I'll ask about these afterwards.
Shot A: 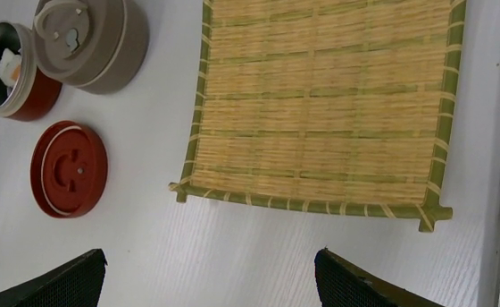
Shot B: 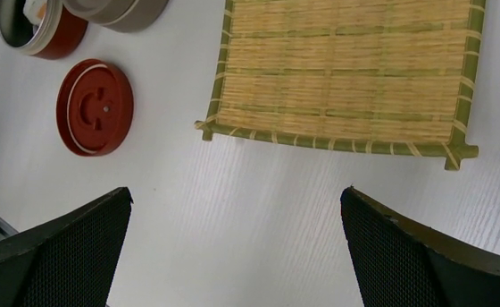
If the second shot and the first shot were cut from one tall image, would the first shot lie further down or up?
up
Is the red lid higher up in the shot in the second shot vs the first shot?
yes
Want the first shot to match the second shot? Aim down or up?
down
